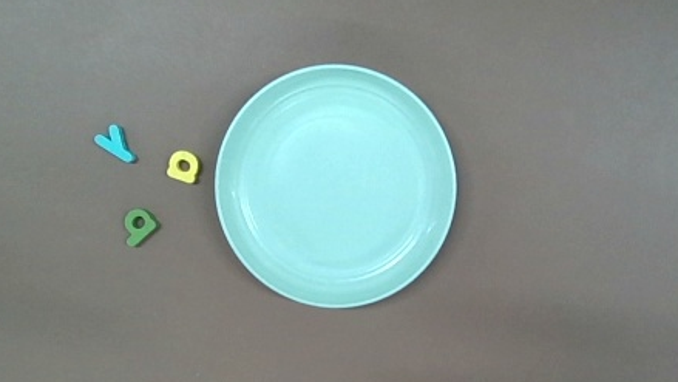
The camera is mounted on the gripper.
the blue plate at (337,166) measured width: 19.7 centimetres
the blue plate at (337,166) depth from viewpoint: 50.8 centimetres
